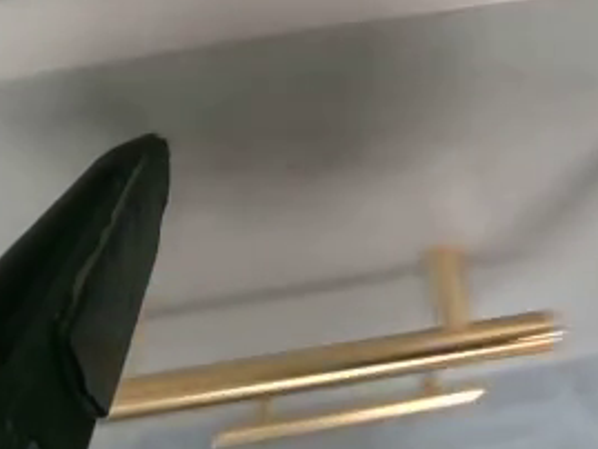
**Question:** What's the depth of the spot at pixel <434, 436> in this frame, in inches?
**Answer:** 26.0 inches.

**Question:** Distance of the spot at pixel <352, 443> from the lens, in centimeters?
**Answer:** 67.1 centimeters.

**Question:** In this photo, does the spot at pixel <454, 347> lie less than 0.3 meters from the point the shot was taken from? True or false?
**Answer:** True.

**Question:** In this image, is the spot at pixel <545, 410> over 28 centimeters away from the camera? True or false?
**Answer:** True.

